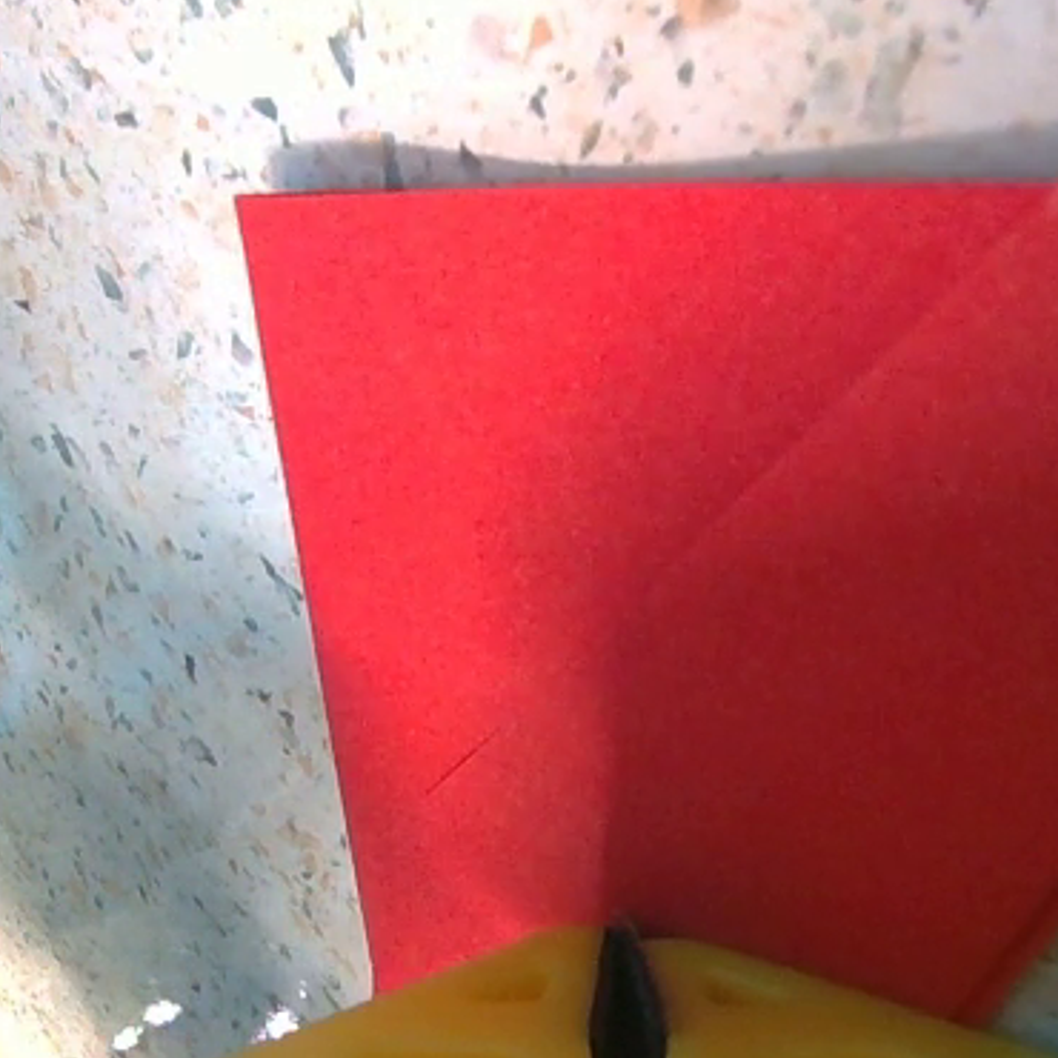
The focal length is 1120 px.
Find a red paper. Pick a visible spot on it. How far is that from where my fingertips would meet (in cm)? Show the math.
Where the fingertips would meet: pixel (629, 982), depth: about 9.3 cm
Red paper: pixel (796, 556), depth: about 6.7 cm
Ahead = object depth - fingertip depth = 6.7 - 9.3 = -2.6 cm
Right of the fingertips: about 1.0 cm
Down from the fingertips: about -3.5 cm
Straight-line distance = sqrt(ahead^2 + right^2 + down^2) = sqrt((-2.6)^2 + 1.0^2 + (-3.5)^2) = 4.5 cm
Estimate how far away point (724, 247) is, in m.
0.064
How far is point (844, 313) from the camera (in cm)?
6.0
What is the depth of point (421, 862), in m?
0.105
